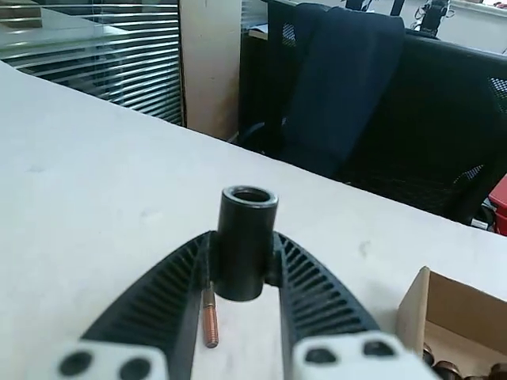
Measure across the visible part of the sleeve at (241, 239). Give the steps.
True span: about 4.0 cm
Opposite edges: (236, 301), (247, 186)
Span in the image = sqrt((247 - 236)^2 + (301 - 186)^2) = 116 px
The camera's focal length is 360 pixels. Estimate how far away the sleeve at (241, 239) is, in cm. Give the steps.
Depth = focal length * true span / span in the image = 360 * 4.0 / 116 = 12.4 cm
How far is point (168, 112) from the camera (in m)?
1.325
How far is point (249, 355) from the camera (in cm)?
25.7
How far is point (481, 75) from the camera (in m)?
0.473
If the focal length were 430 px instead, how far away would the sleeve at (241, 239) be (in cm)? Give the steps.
Depth = focal length * true span / span in the image = 430 * 4.0 / 116 = 14.8 cm
